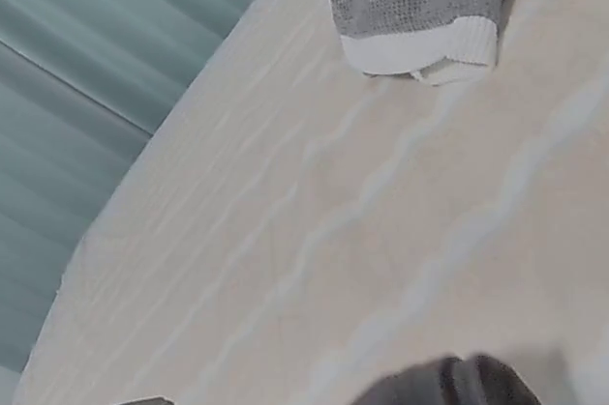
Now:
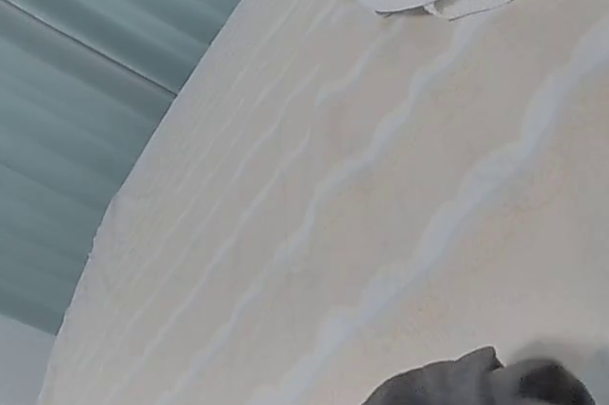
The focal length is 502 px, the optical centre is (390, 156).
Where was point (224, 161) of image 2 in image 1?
[209, 207]
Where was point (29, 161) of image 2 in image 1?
[3, 195]
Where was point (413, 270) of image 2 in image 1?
[401, 315]
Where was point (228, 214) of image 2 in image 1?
[215, 259]
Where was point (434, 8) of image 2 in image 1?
[419, 74]
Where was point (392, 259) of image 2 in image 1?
[381, 305]
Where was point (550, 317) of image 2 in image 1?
[524, 355]
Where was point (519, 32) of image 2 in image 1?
[497, 102]
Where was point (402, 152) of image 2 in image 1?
[389, 207]
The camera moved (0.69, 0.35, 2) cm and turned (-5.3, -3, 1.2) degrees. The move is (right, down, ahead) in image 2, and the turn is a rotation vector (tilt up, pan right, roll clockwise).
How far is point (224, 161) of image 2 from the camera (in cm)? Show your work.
Match in image 1: (209, 207)
Lens distortion: too large to triangulate
Estimated depth ≈ 45.4 cm
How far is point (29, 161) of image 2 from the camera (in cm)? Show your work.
Match in image 1: (3, 195)
Lens distortion: too large to triangulate
Estimated depth ≈ 165.5 cm
